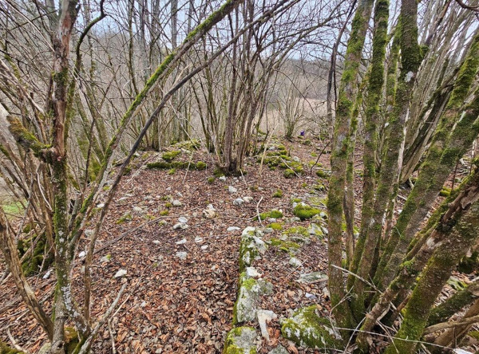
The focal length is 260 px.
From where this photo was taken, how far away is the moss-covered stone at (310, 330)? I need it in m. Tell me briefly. It's roughly 1.57 meters from the lens.
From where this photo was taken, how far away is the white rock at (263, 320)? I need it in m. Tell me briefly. It's roughly 1.69 meters from the lens.
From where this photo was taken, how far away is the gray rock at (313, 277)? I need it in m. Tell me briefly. It's roughly 2.00 meters from the lens.
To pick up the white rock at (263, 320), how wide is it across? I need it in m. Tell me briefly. 0.13 meters or so.
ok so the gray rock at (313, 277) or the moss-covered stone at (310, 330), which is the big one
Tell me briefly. The moss-covered stone is the bigger object.
